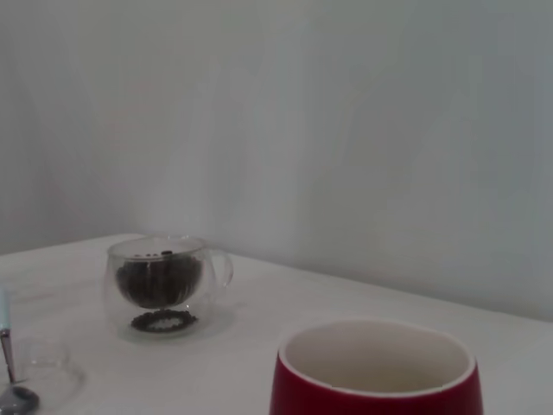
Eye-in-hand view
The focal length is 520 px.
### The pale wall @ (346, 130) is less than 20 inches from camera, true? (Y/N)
N

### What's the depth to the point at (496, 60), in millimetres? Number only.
515

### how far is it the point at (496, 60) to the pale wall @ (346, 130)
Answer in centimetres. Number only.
18.0

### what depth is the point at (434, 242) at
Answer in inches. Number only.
23.1

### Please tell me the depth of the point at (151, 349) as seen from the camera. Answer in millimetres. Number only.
482

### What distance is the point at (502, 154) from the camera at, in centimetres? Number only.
52.8

